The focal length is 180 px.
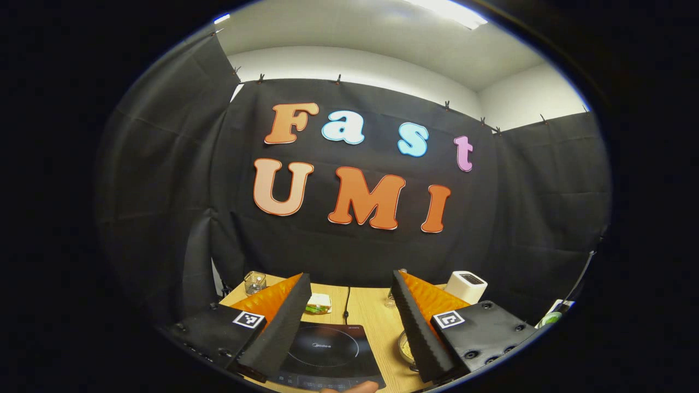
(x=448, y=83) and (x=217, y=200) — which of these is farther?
(x=448, y=83)

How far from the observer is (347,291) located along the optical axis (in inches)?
30.26

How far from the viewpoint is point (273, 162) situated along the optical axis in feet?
2.766

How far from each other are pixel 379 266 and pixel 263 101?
134.2 centimetres

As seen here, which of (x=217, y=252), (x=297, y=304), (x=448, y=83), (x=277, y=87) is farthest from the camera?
(x=448, y=83)

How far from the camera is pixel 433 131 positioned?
94.8cm

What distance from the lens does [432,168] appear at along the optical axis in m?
0.925

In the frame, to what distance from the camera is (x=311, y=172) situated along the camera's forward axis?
0.855 meters

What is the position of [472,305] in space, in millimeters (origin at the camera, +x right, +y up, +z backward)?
(73, -73, -65)

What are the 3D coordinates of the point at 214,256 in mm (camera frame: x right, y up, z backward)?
(-777, -382, -728)

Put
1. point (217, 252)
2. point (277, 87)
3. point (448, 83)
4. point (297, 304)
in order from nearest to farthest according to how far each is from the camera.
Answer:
point (297, 304), point (217, 252), point (277, 87), point (448, 83)

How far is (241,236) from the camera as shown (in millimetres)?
859

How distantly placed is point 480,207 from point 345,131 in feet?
3.389

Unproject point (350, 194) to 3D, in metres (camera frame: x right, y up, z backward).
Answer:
(0.007, 0.025, -0.871)

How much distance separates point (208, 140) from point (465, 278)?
160.6cm

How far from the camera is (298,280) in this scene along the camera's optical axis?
134mm

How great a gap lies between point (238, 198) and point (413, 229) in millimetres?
995

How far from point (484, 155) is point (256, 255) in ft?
5.572

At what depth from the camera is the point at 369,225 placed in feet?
2.874

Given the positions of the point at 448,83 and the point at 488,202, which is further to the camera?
the point at 448,83

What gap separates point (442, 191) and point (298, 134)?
89.9 centimetres

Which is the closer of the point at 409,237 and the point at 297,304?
the point at 297,304

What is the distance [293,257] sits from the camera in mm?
860
